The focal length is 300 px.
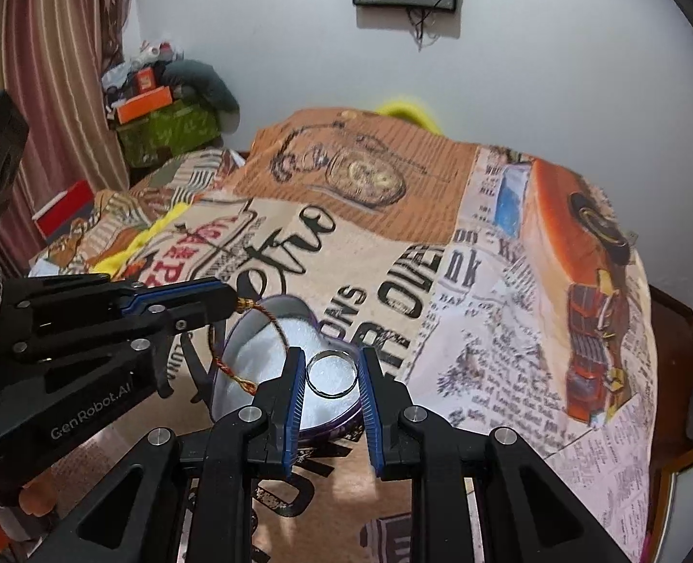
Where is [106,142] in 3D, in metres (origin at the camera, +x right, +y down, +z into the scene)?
(-1.307, -0.785, 1.116)

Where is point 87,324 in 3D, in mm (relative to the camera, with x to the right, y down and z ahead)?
(-121, 20, 99)

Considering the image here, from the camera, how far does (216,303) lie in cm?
13.5

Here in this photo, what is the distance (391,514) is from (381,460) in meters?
0.095

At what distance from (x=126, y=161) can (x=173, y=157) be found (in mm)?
675

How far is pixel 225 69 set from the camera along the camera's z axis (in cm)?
118.0

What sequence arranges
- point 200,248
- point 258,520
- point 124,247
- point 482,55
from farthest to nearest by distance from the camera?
point 482,55 → point 124,247 → point 200,248 → point 258,520

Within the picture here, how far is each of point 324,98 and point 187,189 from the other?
0.767 metres

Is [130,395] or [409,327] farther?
[409,327]

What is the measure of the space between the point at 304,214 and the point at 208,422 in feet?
0.840

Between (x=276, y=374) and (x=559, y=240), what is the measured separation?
45.8 centimetres

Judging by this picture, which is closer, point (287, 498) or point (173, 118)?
point (287, 498)

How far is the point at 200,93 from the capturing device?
1155mm

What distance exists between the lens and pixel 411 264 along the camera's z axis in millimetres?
275

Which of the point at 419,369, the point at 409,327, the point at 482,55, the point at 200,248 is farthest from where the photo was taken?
the point at 482,55

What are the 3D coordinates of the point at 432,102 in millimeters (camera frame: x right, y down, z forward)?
(360, -722, 1018)

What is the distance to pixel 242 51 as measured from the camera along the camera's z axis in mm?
1087

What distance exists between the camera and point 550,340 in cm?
23.9

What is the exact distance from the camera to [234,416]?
73 mm

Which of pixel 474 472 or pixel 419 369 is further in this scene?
pixel 419 369

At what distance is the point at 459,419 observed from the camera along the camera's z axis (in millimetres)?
159

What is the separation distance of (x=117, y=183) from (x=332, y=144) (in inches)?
60.83

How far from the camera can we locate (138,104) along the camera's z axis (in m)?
0.932
